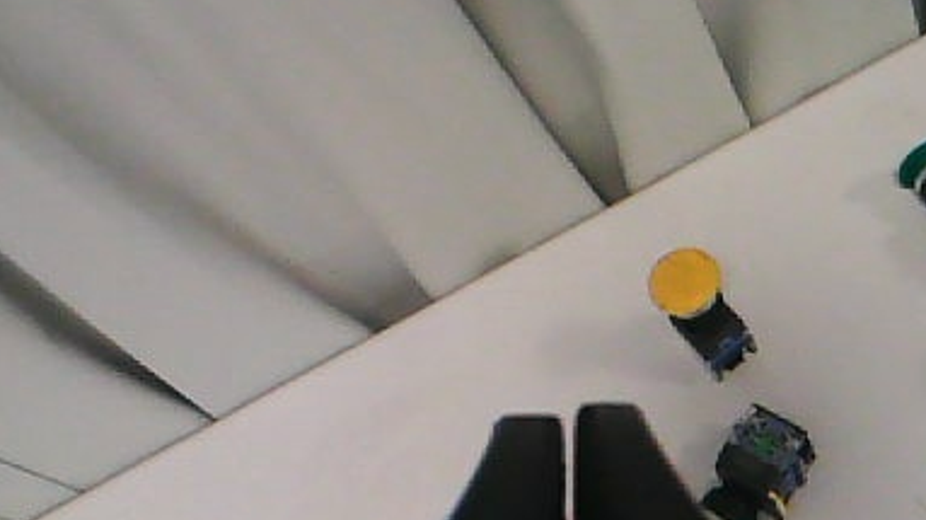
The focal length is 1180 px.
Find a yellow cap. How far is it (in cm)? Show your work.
Pixel: (687, 279)
Edge pixels: (660, 307), (709, 257)
Size in pixels = √((709 − 660)² + (307 − 257)²) = 70 px
True size ≈ 3.6 cm
Depth = focal length × true size / size in pixels = 1180 × 3.6 / 70 = 60.7 cm
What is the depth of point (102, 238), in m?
0.61
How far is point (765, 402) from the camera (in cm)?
63.8
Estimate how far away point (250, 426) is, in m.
0.76
